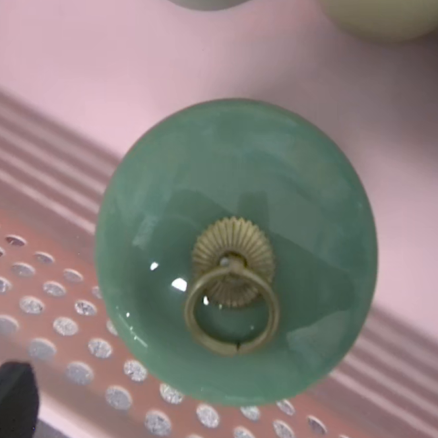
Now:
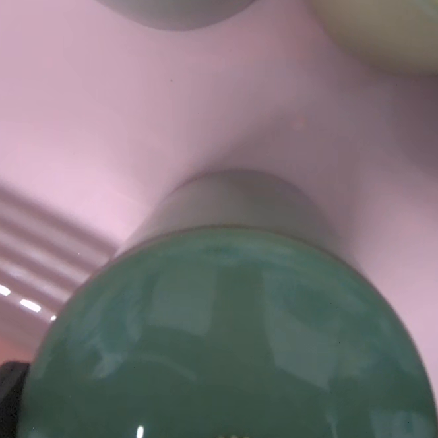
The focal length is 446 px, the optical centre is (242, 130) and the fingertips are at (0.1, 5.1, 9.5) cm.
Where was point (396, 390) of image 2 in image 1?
[351, 214]
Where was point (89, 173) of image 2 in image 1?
[137, 117]
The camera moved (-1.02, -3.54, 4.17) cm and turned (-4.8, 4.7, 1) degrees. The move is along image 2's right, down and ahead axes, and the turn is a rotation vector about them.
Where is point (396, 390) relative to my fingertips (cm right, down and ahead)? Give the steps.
Same point in image 1: (351, 214)
Lens distortion: small
With the camera's turn undone = (351, 214) rotated by (4.8, -4.7, -1) degrees = (313, 173)
Shift in y = 173 - 390 = -217 px
Pixels from centre = 173 - 130 = 43 px
Depth = (focal length * move down - pixels from centre * move ahead) / shift = (446 * (-3.54) - 43 * 4.17) / (-217) = (-1578.84 - 179.31) / (-217) = -1758.15 / (-217) = 8.1 cm
Right of the camera ≈ 2.8 cm
Down from the camera ≈ 4.4 cm
From the fingertips = (right, down, depth) - fingertips = (2.8, 4.4, 8.1) - (0.1, 5.1, 9.5) = (2.7, -0.7, -1.4) cm
Is that point where the fingertips would close? maybe
